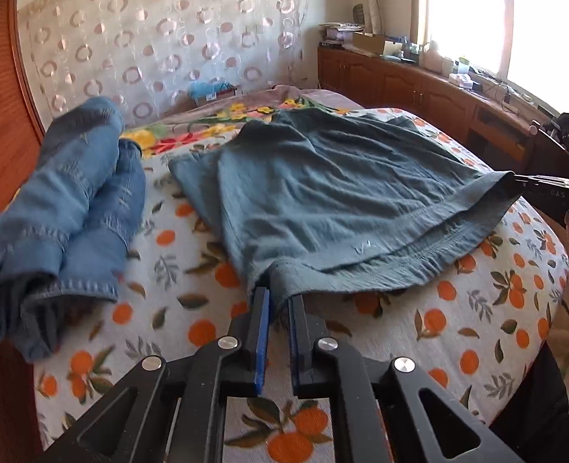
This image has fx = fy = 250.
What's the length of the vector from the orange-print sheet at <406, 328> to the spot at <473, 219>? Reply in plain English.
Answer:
About 17.3 cm apart.
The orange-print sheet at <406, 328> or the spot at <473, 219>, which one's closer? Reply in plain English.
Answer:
The orange-print sheet at <406, 328>, it seems.
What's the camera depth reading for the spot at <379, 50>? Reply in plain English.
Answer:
Maybe 127.4 cm.
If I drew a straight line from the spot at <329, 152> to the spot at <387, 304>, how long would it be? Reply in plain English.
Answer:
Straight line: 20.0 cm.
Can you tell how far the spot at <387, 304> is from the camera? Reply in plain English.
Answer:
That's 17.1 cm.
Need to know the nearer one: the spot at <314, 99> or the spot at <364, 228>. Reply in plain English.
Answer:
The spot at <364, 228> is nearer the lens.
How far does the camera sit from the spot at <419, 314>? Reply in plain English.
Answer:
Estimated at 16.3 cm.
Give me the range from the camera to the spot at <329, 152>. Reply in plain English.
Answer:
Estimated at 29.8 cm.
